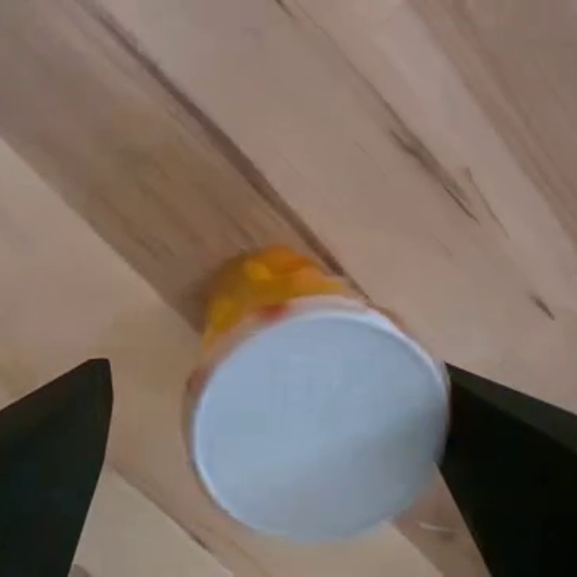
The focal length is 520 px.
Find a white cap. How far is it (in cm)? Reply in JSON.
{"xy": [319, 425], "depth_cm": 9.0}
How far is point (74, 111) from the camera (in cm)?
13.5
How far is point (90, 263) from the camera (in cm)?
14.6
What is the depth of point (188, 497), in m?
0.171
